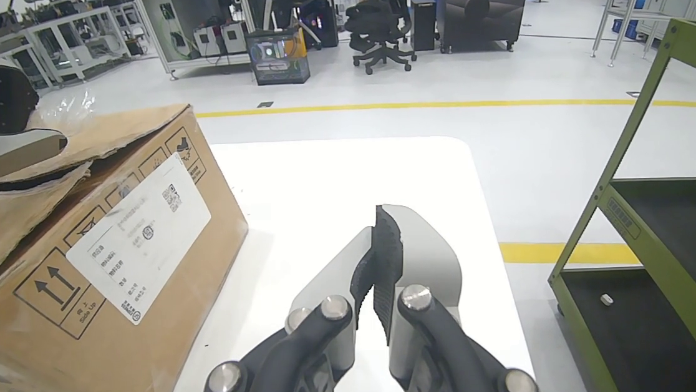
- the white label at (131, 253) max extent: 12cm
